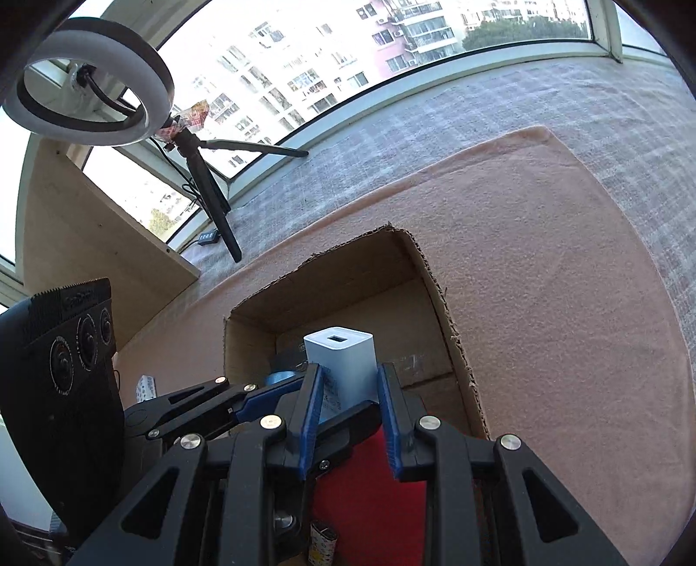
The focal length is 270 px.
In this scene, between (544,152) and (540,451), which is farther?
(544,152)

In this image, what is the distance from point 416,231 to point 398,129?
0.178 meters

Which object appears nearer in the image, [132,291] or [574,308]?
[574,308]

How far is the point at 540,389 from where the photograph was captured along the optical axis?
5.54 inches

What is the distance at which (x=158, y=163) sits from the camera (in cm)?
30.9

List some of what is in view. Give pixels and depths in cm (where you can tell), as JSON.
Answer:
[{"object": "pink mat", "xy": [544, 283], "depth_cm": 16.1}, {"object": "white USB charger", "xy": [342, 359], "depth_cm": 11.4}, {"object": "ring light", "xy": [92, 79]}, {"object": "open cardboard box", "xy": [435, 279]}, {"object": "small white box", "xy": [146, 388], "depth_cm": 36.7}]

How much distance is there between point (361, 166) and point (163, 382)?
0.470m

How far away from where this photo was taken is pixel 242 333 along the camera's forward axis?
0.225 meters

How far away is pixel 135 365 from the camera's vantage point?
0.486m

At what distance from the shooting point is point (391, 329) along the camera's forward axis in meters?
0.206

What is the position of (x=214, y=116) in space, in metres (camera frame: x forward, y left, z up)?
(0.320, 0.220, 0.304)

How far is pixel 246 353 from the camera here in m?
0.222

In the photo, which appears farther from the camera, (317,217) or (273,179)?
(273,179)

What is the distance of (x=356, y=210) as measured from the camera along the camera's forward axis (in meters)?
0.274

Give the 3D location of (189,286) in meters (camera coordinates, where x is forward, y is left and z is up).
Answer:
(0.423, 0.287, 0.029)

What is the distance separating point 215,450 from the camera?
6.6 cm

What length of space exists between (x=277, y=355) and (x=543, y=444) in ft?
0.765

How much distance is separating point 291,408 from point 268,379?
127 mm
